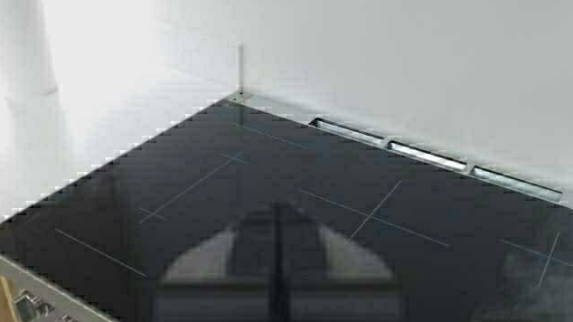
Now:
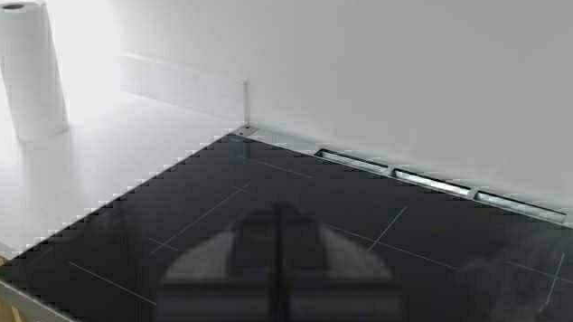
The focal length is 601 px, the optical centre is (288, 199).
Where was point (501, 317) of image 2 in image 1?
[494, 297]
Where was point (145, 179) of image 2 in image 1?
[138, 143]
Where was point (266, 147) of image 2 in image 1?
[260, 115]
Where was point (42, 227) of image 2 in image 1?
[28, 191]
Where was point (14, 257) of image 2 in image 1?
[2, 221]
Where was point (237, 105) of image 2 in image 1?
[231, 70]
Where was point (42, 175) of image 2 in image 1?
[29, 137]
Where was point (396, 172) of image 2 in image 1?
[391, 144]
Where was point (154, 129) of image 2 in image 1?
[146, 92]
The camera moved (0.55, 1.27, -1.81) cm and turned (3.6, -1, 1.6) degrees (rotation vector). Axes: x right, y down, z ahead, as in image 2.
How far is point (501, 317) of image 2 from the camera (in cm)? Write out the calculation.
Same point in image 1: (494, 297)
Lens distortion: small
Without the rotation = (494, 297) rotated by (-3.6, 1, -1.6) degrees = (512, 331)
Shift in y = 331 - 317 = 14 px
Pixels from centre = 331 - 199 = 132 px
Depth = (focal length * move down - pixels from centre * move ahead) / shift = (601 * 1.27 - 132 * (-1.81)) / 14 = (763.27 - (-238.92)) / 14 = 1002.19 / 14 = 71.6 cm
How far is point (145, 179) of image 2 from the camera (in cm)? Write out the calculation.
Same point in image 1: (138, 143)
Lens distortion: small
Without the rotation = (138, 143) rotated by (-3.6, 1, -1.6) degrees = (149, 185)
Shift in y = 185 - 179 = 6 px, too small to triangulate
Depth ~ 99.8 cm
